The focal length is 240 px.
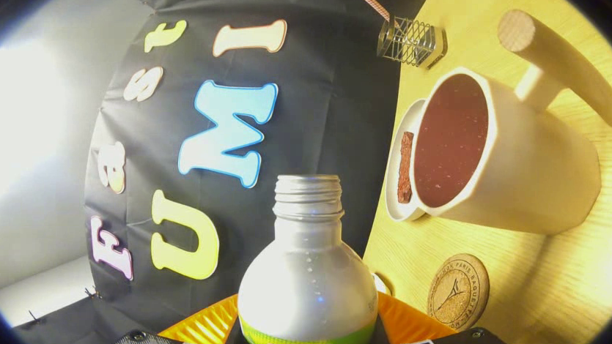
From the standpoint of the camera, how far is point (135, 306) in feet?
2.358

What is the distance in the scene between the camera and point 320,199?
0.306ft

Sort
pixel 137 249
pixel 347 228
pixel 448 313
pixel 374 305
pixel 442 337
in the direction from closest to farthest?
pixel 442 337, pixel 374 305, pixel 448 313, pixel 347 228, pixel 137 249

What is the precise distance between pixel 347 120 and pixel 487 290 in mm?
572

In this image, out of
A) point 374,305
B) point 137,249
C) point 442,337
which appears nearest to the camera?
point 442,337

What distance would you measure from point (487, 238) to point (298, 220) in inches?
6.68

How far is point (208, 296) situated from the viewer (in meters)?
0.666

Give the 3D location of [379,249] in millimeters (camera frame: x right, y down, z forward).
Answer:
(134, 160, 403)

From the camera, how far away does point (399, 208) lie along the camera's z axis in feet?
1.082

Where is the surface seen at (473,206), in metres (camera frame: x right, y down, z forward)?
(0.071, 0.015, 0.083)

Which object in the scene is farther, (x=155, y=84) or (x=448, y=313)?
(x=155, y=84)

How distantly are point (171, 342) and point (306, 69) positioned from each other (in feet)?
2.403

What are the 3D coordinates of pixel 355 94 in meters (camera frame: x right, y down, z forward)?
(0.136, -0.250, 0.630)

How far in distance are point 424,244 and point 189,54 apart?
96.4 cm

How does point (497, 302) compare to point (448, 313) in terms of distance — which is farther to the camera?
point (448, 313)

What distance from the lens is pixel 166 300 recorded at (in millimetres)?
692

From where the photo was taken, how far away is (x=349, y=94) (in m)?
0.633

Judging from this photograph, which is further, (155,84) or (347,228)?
(155,84)

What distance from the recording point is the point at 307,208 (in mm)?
92

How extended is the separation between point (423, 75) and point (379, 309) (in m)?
0.487

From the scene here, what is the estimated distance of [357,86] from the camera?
63.1 centimetres

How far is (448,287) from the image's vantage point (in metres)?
0.171

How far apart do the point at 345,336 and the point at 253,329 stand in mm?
38
